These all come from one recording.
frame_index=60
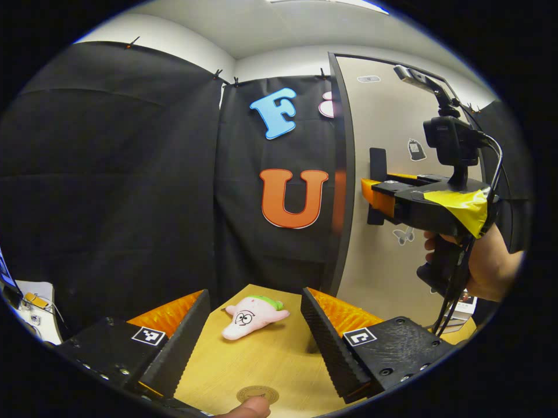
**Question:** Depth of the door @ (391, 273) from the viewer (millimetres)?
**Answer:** Maybe 303 mm.

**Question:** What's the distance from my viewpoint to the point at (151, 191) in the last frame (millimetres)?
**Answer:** About 607 mm from the camera.

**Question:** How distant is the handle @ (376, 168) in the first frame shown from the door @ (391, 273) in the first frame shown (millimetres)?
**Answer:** Approximately 230 mm.

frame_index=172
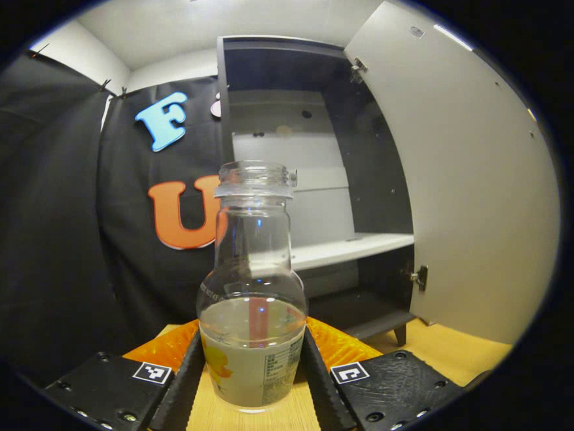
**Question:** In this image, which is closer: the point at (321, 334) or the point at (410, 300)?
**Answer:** The point at (321, 334), it seems.

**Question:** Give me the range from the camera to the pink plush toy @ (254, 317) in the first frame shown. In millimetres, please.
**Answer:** I'd estimate 456 mm.

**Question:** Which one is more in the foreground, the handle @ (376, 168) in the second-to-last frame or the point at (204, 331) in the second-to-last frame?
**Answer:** Going with the handle @ (376, 168) in the second-to-last frame.

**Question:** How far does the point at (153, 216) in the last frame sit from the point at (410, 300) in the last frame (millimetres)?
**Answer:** Best guess: 828 mm.

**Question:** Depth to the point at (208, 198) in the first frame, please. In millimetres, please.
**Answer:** 799 mm or so.

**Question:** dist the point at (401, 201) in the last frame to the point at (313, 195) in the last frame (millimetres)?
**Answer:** I get 253 mm.

